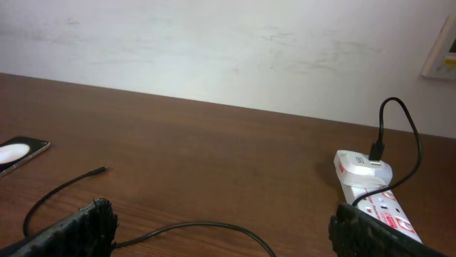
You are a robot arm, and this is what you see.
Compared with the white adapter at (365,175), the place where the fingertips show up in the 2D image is lower.
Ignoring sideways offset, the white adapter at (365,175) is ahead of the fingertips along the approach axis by 198 mm.
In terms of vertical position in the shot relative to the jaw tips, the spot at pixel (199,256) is further down.
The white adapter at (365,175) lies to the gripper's right.
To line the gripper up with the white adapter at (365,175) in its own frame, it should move 196 mm right and 125 mm down.
